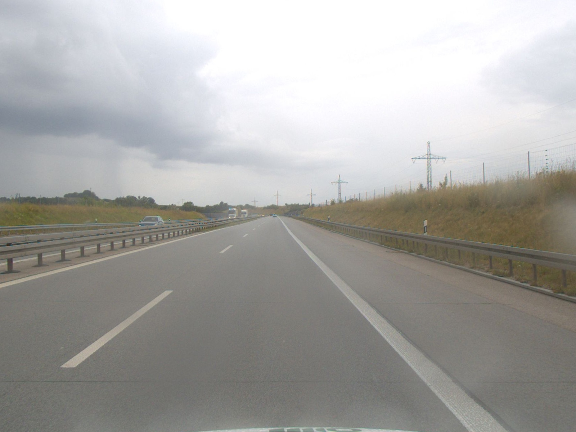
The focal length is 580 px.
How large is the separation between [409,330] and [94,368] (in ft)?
13.4

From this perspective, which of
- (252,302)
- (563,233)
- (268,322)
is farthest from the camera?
(563,233)

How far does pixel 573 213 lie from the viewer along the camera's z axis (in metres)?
17.1

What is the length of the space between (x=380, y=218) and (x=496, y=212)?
21.6 meters

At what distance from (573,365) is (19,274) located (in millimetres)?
13622

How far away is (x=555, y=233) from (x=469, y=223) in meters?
7.67

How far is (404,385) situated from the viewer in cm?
538

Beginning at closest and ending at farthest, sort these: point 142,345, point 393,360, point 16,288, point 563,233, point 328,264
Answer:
point 393,360, point 142,345, point 16,288, point 563,233, point 328,264

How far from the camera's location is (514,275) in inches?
565

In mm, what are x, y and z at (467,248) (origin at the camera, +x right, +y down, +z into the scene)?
(5435, 933, 17594)

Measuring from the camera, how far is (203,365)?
5901 millimetres

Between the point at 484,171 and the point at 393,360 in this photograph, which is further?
the point at 484,171

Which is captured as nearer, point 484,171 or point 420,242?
point 420,242

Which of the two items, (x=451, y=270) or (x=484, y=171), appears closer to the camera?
(x=451, y=270)

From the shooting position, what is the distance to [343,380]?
5.48 meters

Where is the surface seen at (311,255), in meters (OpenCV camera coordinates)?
(0.92, 1.45, 22.67)

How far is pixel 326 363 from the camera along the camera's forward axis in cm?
604

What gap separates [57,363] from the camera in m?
5.91

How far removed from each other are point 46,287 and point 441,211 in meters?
22.7

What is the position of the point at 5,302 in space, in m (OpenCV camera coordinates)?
(-4.90, 1.43, 10.06)

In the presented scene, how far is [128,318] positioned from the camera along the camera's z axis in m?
8.56

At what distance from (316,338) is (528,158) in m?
20.0

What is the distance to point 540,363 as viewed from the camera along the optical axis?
19.8 ft
